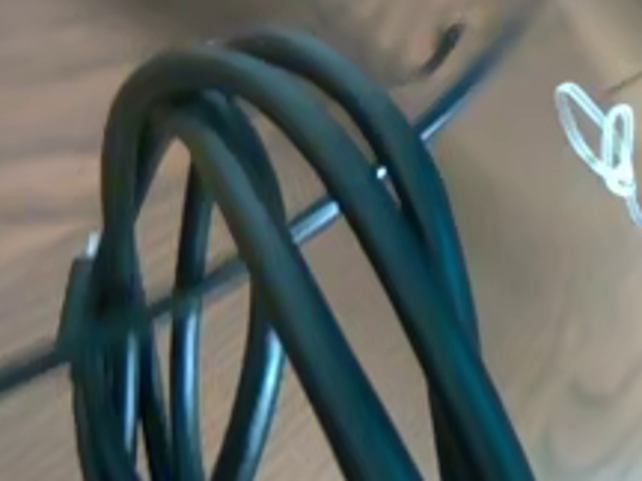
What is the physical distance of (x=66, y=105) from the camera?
1.134ft

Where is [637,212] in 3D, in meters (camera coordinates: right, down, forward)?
(0.258, -0.025, 0.767)

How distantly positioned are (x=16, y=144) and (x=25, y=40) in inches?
1.74

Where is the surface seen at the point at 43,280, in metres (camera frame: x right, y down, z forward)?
(-0.077, 0.013, 0.302)

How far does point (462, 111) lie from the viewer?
1.947 ft

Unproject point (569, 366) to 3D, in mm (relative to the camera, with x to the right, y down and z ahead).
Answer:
(141, 72, 539)

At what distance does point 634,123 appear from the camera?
862 millimetres

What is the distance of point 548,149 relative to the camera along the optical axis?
2.233 ft

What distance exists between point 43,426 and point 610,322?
433mm

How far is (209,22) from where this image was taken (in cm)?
43.3

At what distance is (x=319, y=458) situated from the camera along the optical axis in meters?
0.347

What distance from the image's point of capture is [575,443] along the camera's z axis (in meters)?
0.496

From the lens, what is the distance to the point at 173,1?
42.1 cm

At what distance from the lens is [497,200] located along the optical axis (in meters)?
0.570
